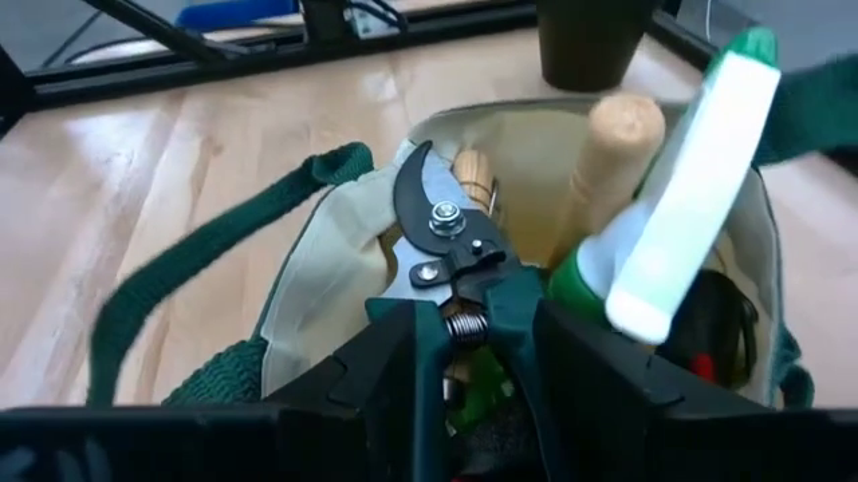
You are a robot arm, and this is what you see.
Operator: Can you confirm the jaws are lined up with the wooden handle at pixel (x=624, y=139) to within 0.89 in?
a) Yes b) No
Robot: b
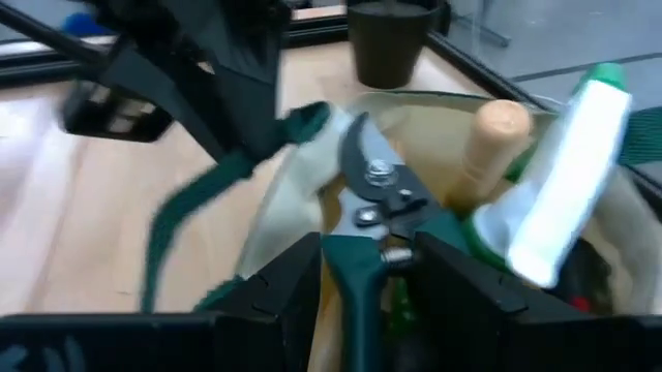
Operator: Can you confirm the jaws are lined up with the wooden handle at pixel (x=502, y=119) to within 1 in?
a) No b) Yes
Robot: a
